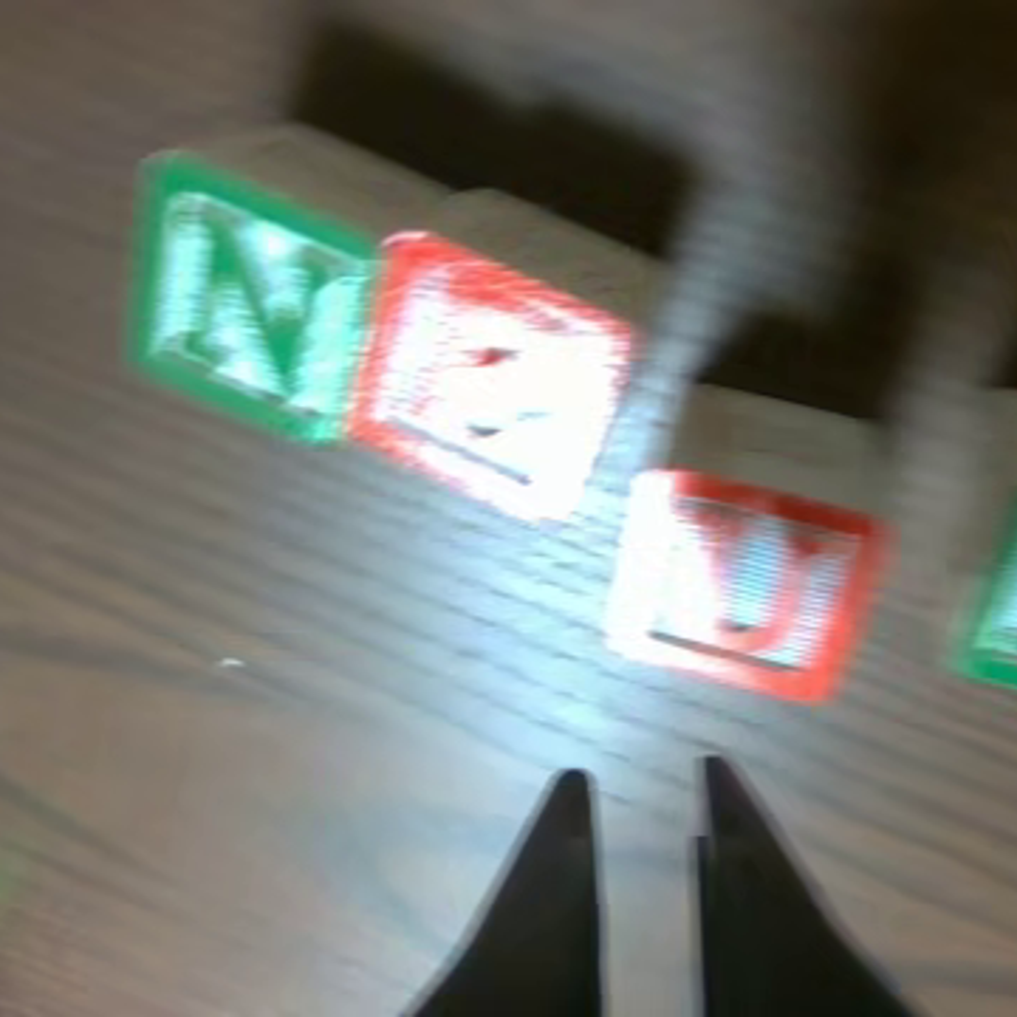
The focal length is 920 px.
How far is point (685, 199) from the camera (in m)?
0.127
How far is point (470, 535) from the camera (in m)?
0.159
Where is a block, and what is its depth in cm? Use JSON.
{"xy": [275, 207], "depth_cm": 10.8}
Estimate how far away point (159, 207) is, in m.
0.110
